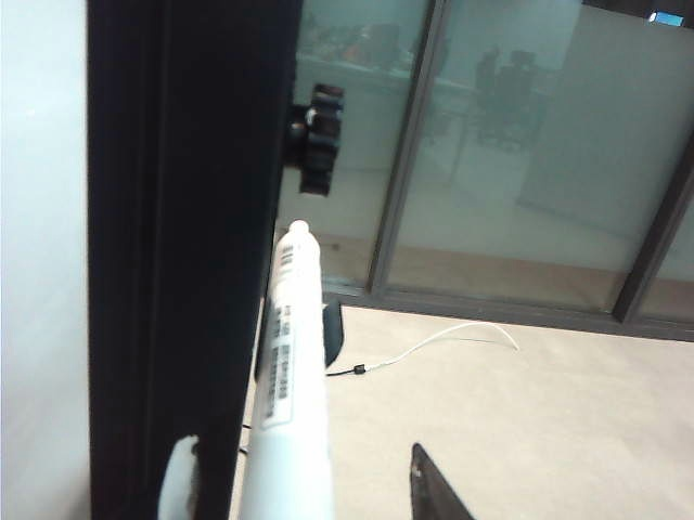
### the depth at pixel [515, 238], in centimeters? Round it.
171 centimeters

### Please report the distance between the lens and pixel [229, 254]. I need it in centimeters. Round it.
10 centimeters

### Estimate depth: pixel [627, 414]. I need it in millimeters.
1519 millimeters

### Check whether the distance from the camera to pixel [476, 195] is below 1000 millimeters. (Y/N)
N

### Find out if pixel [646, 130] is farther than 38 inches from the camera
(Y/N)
Y

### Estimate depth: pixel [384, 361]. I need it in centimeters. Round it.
153 centimeters

